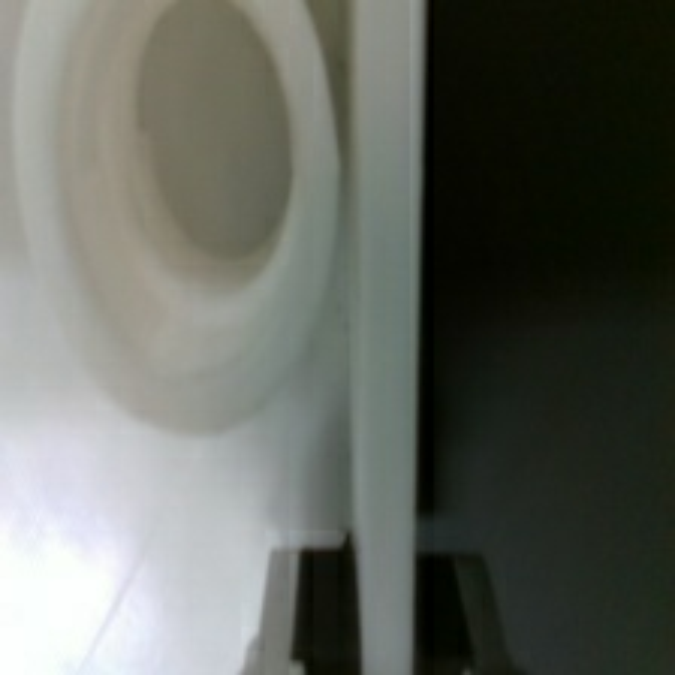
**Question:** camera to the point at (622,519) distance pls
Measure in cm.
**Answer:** 11.3 cm

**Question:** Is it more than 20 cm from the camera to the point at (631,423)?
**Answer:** no

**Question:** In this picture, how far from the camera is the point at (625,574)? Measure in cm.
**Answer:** 11.6 cm

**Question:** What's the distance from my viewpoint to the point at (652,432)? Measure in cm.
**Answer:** 10.9 cm

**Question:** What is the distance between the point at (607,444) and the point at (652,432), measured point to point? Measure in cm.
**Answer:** 1.0 cm

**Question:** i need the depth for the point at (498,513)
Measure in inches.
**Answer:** 4.4 in

